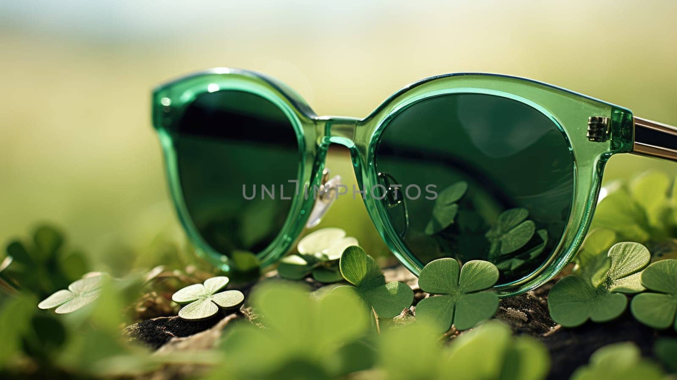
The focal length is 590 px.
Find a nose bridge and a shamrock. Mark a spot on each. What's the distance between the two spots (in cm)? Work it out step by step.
Nose bridge: at (338, 130), depth ≈ 18.9 cm
Shamrock: at (599, 287), depth ≈ 12.8 cm
Offset across the image ≈ 7.0 cm
Depth offset = 18.9 − 12.8 = 6.1 cm
Distance = √(offset across the image² + depth offset²) = √(7.0² + 6.1²) = 9.3 cm
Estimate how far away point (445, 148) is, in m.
0.169
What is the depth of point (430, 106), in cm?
16.8
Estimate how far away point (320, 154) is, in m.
0.197
